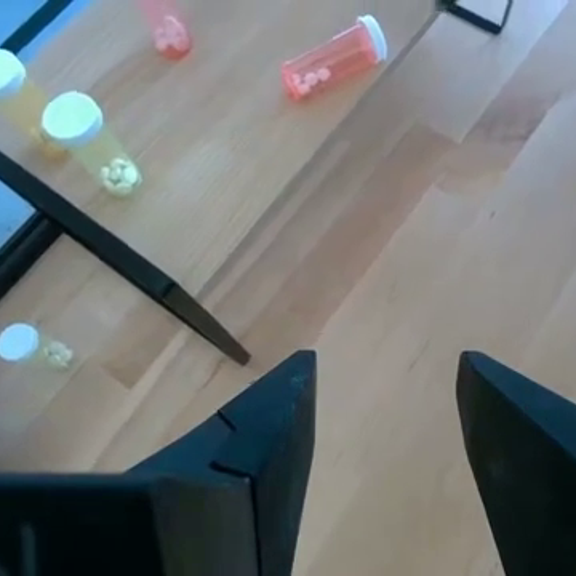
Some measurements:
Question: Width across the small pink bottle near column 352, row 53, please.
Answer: 24mm

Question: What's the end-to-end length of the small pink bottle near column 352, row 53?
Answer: Approximately 66mm.

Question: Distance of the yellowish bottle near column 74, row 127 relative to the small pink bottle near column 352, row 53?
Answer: I'd say 164mm.

